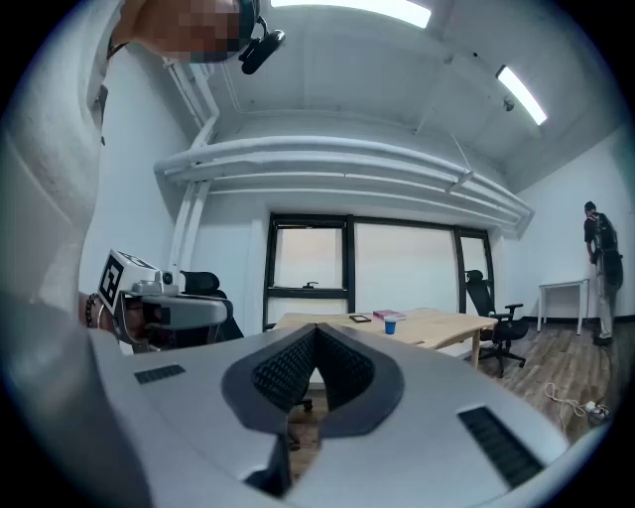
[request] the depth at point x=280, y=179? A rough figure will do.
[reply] 141 cm
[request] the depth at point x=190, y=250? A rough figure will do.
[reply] 111 cm
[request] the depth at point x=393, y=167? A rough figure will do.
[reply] 116 cm
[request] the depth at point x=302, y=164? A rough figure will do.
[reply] 116 cm
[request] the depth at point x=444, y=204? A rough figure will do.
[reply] 152 cm
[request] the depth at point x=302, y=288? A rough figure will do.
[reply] 157 cm
